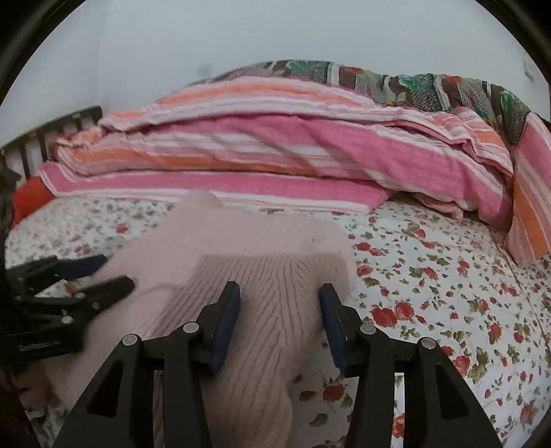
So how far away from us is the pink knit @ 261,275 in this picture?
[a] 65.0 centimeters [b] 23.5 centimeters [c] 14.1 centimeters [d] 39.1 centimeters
c
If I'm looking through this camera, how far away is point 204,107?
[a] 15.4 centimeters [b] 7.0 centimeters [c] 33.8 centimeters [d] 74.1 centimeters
c
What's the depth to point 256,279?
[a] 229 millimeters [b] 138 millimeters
b
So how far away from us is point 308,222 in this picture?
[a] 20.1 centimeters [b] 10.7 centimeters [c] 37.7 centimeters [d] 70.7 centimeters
a
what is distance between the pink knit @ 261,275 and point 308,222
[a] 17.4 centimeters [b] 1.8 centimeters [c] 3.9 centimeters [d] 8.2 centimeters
d
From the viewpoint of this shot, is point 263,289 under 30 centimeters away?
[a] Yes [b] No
a
